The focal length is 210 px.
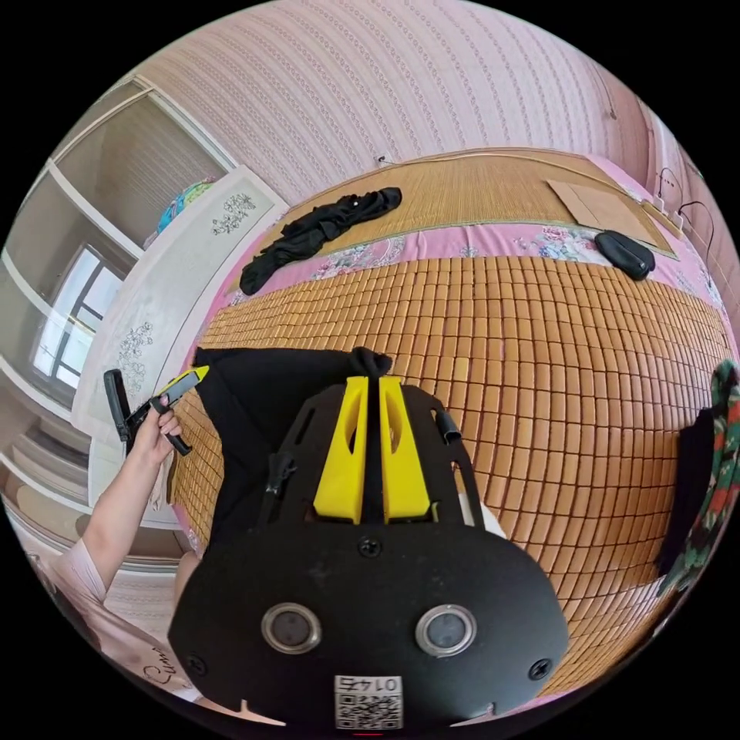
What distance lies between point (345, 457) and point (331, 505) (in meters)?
0.018

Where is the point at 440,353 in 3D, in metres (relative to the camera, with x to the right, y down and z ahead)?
(0.096, -0.031, 0.277)

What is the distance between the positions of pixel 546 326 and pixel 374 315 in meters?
0.264

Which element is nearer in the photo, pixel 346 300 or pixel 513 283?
pixel 513 283

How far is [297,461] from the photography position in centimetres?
7.1

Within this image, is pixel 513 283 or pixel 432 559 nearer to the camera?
pixel 432 559

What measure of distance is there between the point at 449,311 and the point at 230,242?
1.310 meters

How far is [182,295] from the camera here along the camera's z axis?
0.790 metres

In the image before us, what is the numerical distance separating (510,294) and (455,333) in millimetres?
108

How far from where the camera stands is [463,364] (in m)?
0.256

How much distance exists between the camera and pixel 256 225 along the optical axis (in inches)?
40.46

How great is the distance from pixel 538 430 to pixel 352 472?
8.91 inches

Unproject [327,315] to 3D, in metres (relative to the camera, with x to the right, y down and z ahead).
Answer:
(-0.082, -0.122, 0.415)

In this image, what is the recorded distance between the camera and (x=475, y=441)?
0.710 ft

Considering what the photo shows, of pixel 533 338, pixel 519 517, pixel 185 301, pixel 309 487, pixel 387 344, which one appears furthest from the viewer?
pixel 185 301

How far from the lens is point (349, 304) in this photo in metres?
0.398

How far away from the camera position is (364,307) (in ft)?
1.230

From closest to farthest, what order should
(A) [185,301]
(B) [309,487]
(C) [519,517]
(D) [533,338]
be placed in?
(B) [309,487] < (C) [519,517] < (D) [533,338] < (A) [185,301]

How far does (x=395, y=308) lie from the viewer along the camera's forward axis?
0.342 meters

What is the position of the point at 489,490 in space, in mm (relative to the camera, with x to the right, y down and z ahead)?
(128, 121, 189)

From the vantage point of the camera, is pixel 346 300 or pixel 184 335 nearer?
pixel 346 300

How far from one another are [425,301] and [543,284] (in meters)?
0.189

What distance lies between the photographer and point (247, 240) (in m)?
1.011
